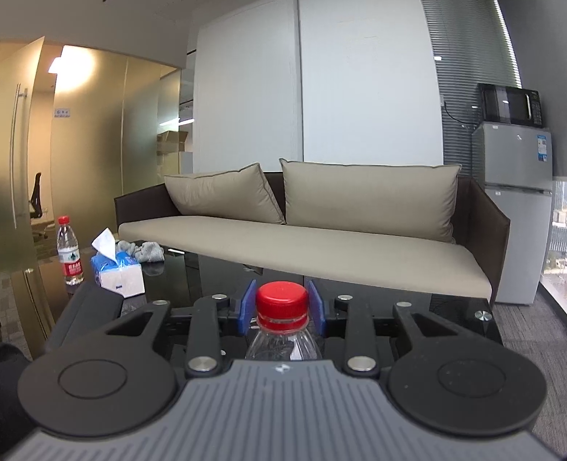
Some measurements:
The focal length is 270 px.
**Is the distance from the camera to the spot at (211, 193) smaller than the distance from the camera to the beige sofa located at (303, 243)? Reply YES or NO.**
NO

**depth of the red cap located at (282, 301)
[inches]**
Somewhere near 4.9 inches.

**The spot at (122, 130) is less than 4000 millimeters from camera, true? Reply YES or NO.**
YES

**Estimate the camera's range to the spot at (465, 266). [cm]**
The camera is 79.9 centimeters from the spot at (465, 266).

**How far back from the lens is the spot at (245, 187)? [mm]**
Depth: 1504 millimeters.

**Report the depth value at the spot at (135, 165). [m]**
Roughly 3.320 meters.

